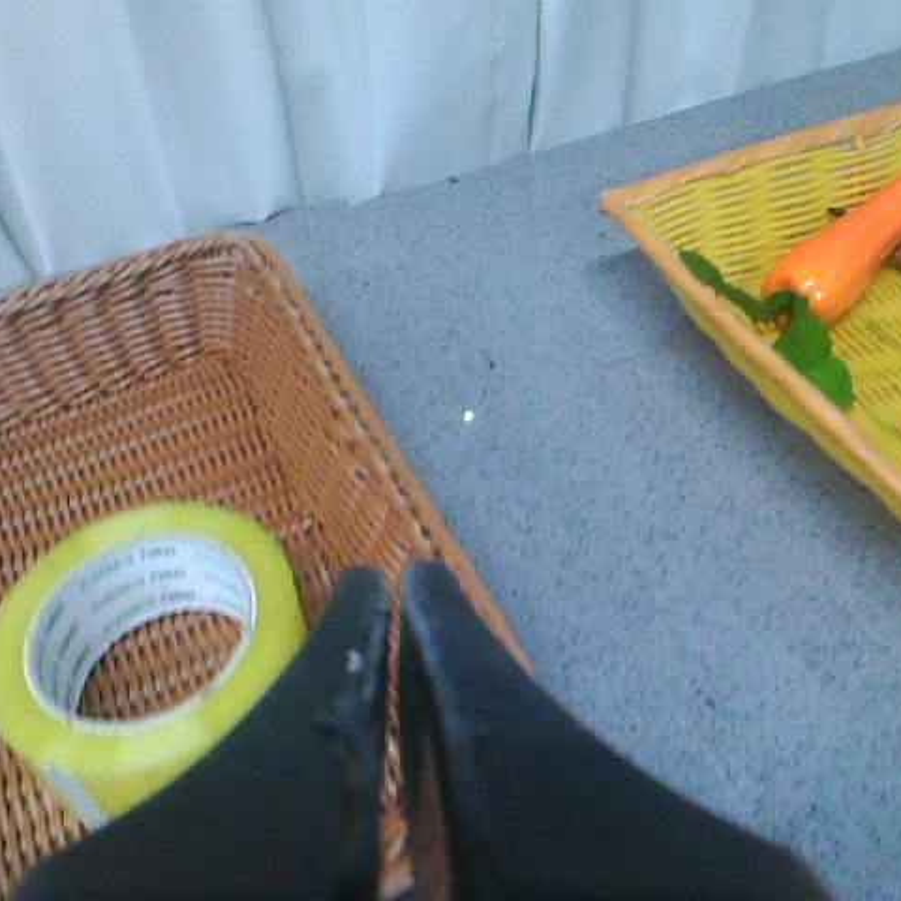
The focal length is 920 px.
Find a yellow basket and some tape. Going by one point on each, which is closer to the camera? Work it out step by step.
Yellow basket: at (742, 205), depth ≈ 50.1 cm
Tape: at (145, 564), depth ≈ 36.0 cm
Compare the depths: 36.0 < 50.1
Closer: tape
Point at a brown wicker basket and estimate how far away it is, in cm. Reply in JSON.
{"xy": [166, 374], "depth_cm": 49.9}
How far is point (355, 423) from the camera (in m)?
0.38
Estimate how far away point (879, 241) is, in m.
0.47
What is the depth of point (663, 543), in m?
0.41
